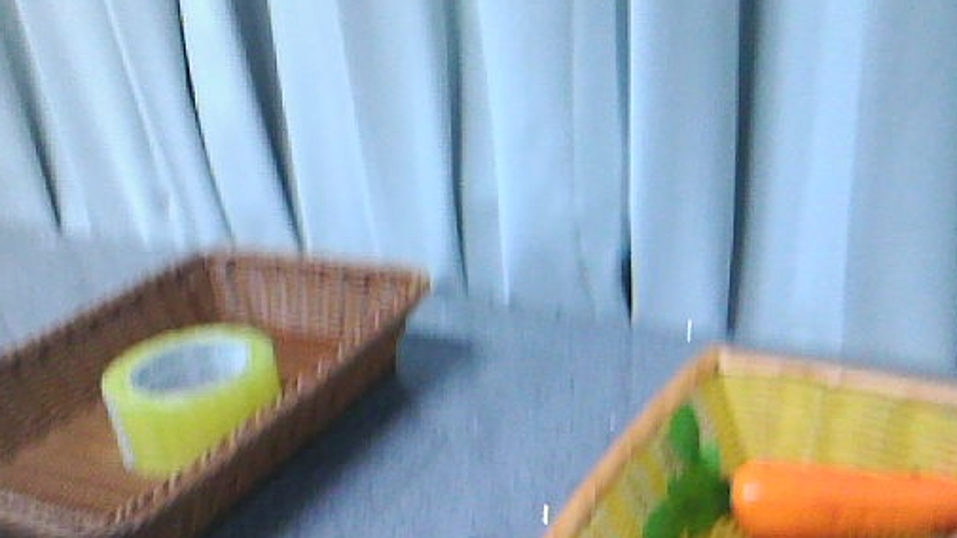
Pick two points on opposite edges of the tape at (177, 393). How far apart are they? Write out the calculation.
Physical size ≈ 10.7 cm
Edge pixels: (110, 420), (277, 370)
Apparent size = √((277 − 110)² + (420 − 370)²) = 174 px
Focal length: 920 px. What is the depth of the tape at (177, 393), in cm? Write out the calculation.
Distance = focal length × physical size / apparent size = 920 × 10.7 / 174 = 56.6 cm
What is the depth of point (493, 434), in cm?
63.5
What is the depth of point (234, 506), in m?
0.58
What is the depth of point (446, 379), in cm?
70.5
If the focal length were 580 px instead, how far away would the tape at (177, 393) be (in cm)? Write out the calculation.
Distance = focal length × physical size / apparent size = 580 × 10.7 / 174 = 35.7 cm
